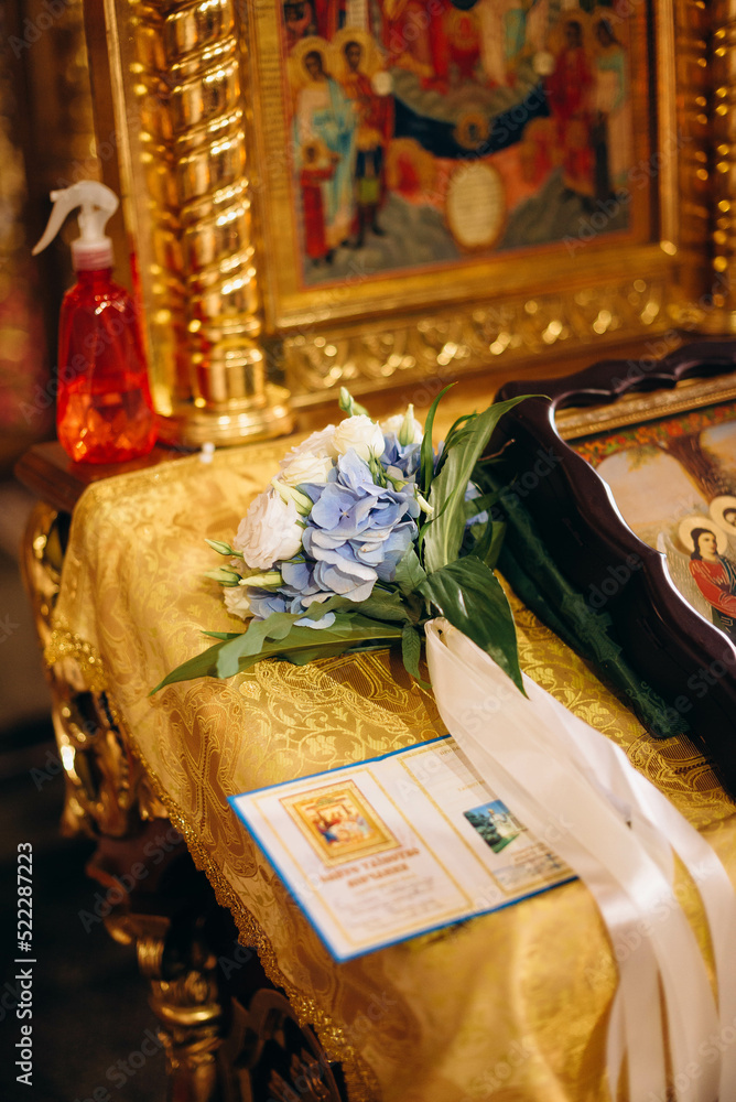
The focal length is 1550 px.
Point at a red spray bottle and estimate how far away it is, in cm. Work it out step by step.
Pixel: (97, 343)
Opposite edges: (82, 180), (110, 462)
Size in the image = sqrt((110 - 82)^2 + (462 - 180)^2) = 283 px
Real size ≈ 26.9 cm
Distance = focal length * real size / size in the image = 1550 * 26.9 / 283 = 147.3 cm
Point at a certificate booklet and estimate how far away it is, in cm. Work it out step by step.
Pixel: (396, 845)
Opposite edges: (250, 832), (571, 872)
Size in the image = sqrt((571 - 250)^2 + (872 - 832)^2) = 323 px
Real size ≈ 21.7 cm
Distance = focal length * real size / size in the image = 1550 * 21.7 / 323 = 104.1 cm
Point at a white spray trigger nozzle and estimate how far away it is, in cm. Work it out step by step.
Pixel: (88, 223)
Opposite edges: (82, 180), (85, 269)
Size in the image = sqrt((85 - 82)^2 + (269 - 180)^2) = 89 px
Real size ≈ 8.3 cm
Distance = focal length * real size / size in the image = 1550 * 8.3 / 89 = 144.6 cm
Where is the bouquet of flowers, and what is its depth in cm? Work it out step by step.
Pixel: (365, 547)
Opposite edges: (157, 689), (520, 398)
Size in the image = sqrt((520 - 157)^2 + (689 - 398)^2) = 465 px
Real size ≈ 35.5 cm
Distance = focal length * real size / size in the image = 1550 * 35.5 / 465 = 118.3 cm
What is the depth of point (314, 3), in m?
1.509
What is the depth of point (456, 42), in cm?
160.3
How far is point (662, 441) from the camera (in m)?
1.320
